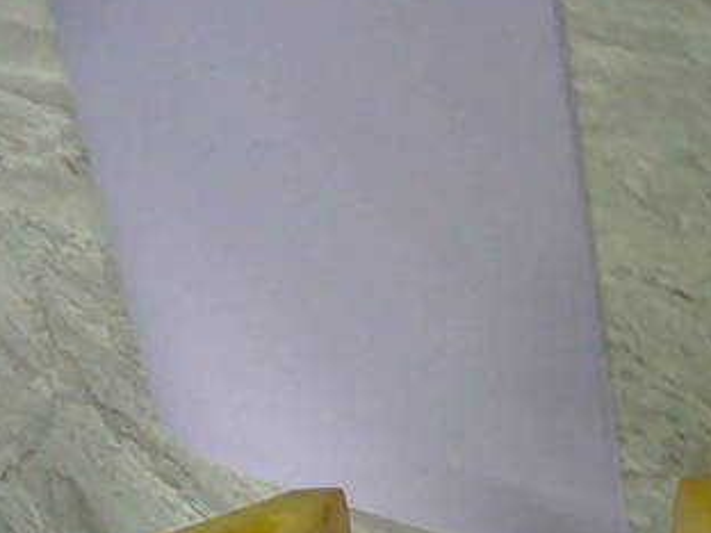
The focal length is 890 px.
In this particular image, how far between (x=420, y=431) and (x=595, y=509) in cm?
2.8

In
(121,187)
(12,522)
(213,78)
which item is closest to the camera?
(213,78)

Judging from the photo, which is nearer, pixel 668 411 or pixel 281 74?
pixel 668 411

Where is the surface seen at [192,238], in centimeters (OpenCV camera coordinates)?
(-2.6, -0.5, 15.0)

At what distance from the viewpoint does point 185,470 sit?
7.27 inches

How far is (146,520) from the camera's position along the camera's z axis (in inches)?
8.24

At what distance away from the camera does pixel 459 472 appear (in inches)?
4.82

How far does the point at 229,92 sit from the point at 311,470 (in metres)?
0.063

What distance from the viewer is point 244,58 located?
0.401 feet

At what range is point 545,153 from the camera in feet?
0.299

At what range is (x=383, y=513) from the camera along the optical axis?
0.139 meters

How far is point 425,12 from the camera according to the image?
0.315ft

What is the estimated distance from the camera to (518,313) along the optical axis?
10.3 cm

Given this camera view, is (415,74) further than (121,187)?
No

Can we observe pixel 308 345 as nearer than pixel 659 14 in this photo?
No

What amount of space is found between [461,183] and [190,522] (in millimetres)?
118

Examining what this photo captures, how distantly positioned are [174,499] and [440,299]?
0.104 meters

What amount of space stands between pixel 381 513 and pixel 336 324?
0.032 m

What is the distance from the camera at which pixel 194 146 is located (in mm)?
139

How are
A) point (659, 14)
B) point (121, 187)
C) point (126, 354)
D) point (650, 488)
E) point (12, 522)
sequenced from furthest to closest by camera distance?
point (12, 522) > point (126, 354) > point (121, 187) > point (650, 488) > point (659, 14)

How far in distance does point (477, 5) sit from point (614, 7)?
17 mm

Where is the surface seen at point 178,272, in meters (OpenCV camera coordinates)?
(-0.029, 0.001, 0.157)

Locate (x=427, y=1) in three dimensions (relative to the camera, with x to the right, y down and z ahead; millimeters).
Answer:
(8, -29, 95)
